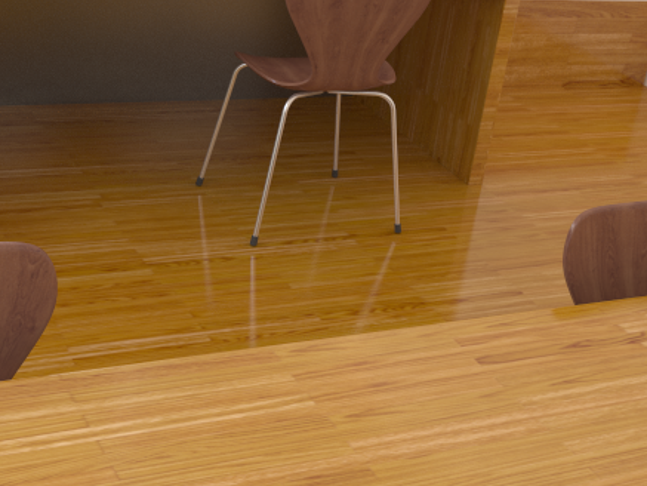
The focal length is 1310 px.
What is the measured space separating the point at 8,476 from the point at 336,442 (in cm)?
34

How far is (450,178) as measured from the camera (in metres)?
3.80

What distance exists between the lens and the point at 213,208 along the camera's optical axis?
133 inches

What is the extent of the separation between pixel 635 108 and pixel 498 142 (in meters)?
0.80

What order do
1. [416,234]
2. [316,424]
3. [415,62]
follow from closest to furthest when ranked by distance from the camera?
[316,424]
[416,234]
[415,62]

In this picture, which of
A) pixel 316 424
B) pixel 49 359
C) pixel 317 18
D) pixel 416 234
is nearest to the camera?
pixel 316 424

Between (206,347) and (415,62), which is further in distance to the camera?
(415,62)

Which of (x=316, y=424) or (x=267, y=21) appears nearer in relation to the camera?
(x=316, y=424)

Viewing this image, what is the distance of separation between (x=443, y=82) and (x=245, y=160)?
0.64 meters

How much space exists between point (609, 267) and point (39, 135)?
213 centimetres

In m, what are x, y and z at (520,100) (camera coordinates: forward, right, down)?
(4.57, 0.69, -0.50)

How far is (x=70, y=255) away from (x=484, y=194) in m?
1.26

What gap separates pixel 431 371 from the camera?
5.18 ft

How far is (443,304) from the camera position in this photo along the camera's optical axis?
3076 mm

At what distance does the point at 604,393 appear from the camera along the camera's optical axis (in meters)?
1.59

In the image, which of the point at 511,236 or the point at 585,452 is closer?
the point at 585,452

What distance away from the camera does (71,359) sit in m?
2.64

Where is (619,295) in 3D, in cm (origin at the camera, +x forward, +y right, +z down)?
(196, 45, 8)

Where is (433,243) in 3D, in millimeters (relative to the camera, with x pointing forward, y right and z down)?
(3377, 283, 2)

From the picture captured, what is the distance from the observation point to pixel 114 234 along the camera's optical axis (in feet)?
10.4

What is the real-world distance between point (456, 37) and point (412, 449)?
2.50 meters

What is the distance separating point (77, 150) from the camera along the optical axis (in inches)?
142

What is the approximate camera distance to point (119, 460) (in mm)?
1336
